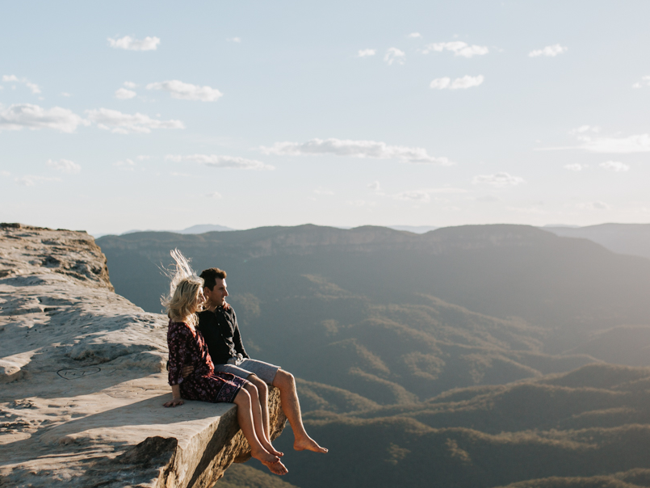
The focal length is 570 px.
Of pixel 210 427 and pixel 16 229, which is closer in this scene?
pixel 210 427

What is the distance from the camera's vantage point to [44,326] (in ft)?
31.3

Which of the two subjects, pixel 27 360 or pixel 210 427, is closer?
pixel 210 427

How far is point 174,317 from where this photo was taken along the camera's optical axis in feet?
21.7

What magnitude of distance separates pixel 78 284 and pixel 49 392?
20.5ft

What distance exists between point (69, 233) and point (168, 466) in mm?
15506

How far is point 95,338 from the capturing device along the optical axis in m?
8.66

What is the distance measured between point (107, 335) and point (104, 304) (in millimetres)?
2525

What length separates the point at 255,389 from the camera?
260 inches

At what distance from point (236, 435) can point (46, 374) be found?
9.79 feet

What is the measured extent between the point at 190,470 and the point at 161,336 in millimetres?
4009

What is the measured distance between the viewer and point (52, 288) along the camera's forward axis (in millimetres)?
11936

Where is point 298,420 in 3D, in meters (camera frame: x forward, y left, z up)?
(7.16, 0.33, -2.21)

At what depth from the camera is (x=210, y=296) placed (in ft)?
23.6

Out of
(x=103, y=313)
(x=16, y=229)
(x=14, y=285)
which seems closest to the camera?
(x=103, y=313)

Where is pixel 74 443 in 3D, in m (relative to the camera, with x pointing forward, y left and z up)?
(5.22, 2.26, -1.80)

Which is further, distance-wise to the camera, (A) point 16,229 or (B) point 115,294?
(A) point 16,229

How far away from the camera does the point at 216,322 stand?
724 centimetres

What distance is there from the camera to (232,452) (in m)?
6.68

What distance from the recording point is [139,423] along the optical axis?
5741 mm

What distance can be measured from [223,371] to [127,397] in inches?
46.2

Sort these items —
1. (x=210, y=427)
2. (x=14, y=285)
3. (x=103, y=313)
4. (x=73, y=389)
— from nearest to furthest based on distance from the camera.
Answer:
(x=210, y=427) → (x=73, y=389) → (x=103, y=313) → (x=14, y=285)

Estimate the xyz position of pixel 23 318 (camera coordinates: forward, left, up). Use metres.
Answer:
(9.81, 5.13, -1.28)
